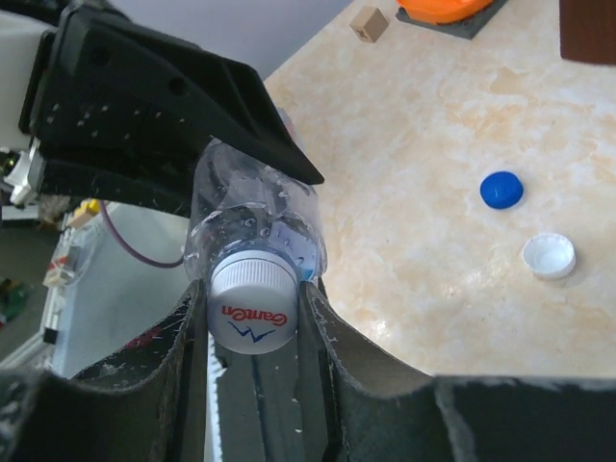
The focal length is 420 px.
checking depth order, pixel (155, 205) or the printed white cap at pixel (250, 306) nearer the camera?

the printed white cap at pixel (250, 306)

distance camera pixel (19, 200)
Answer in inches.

~50 inches

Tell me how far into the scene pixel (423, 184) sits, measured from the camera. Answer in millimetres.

~412 millimetres

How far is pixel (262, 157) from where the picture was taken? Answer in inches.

~8 inches

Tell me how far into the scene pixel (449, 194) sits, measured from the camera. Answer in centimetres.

~39 centimetres

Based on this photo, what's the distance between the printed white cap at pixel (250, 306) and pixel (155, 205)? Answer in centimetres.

~10 centimetres

